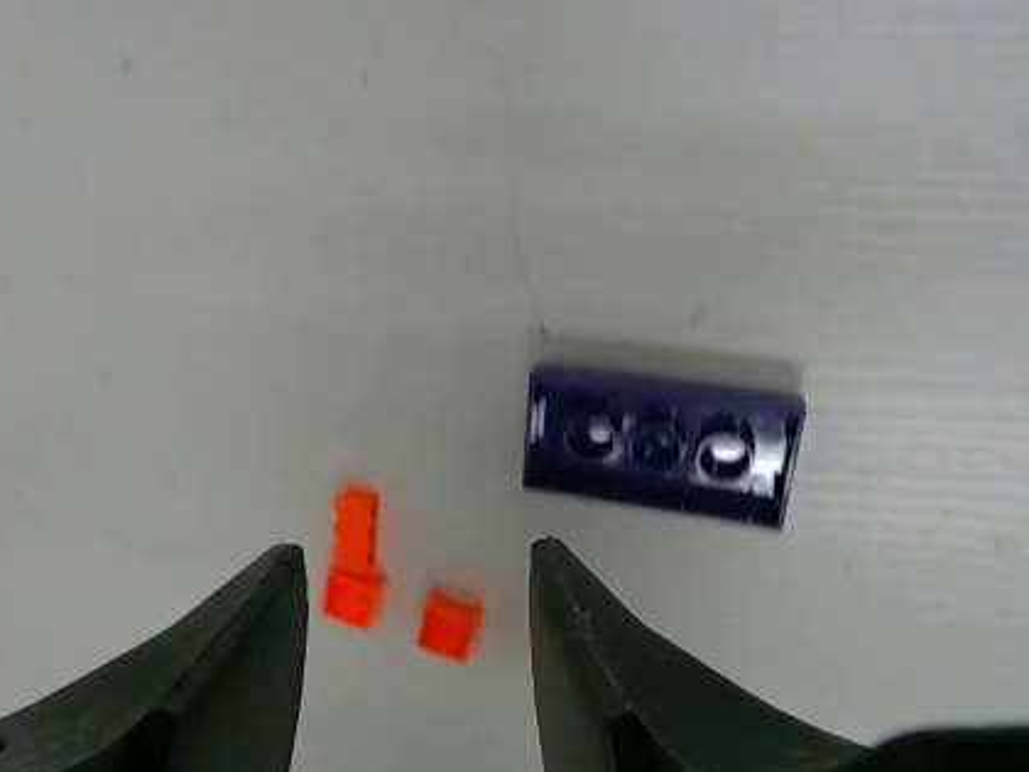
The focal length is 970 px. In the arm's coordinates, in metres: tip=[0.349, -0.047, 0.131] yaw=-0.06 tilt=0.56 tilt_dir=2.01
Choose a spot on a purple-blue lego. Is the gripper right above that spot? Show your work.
Purple-blue lego: pixel (677, 444)
Where the gripper would land: (542, 375)
Gap right in the image ≈ 0.034 m
Gap up in the image ≈ -0.013 m
Image right, in the arm's axes = (cos(yaw), sin(yaw)) = (cos(-0.06), sin(-0.06)) = (0.998, -0.060)
Image up, in the arm's axes = (-sin(yaw), cos(yaw)) = (0.060, 0.998)
Move = gap right × image right + gap up × image up = 0.034 × (0.998, -0.060) + (-0.013) × (0.060, 0.998) = (0.033, -0.015) m
New position = tip + move = (0.349, -0.047) + (0.033, -0.015) = (0.382, -0.062) m
Length of the move = √(0.033² + (-0.015)²) = 0.036 m
Lined up (within 0.02 m)? 0.036 ≥ 0.02, so no
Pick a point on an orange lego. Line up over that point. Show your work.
Orange lego: pixel (454, 613)
Where the gripper would land: (542, 375)
Gap right in the image ≈ -0.025 m
Gap up in the image ≈ -0.076 m
Image right, in the arm's axes = (cos(yaw), sin(yaw)) = (cos(-0.06), sin(-0.06)) = (0.998, -0.060)
Image up, in the arm's axes = (-sin(yaw), cos(yaw)) = (0.060, 0.998)
Move = gap right × image right + gap up × image up = -0.025 × (0.998, -0.060) + (-0.076) × (0.060, 0.998) = (-0.030, -0.074) m
New position = tip + move = (0.349, -0.047) + (-0.030, -0.074) = (0.319, -0.121) m
Length of the move = √((-0.030)² + (-0.074)²) = 0.080 m
Lined up before moving (within 0.02 m)? 0.080 ≥ 0.02, so no
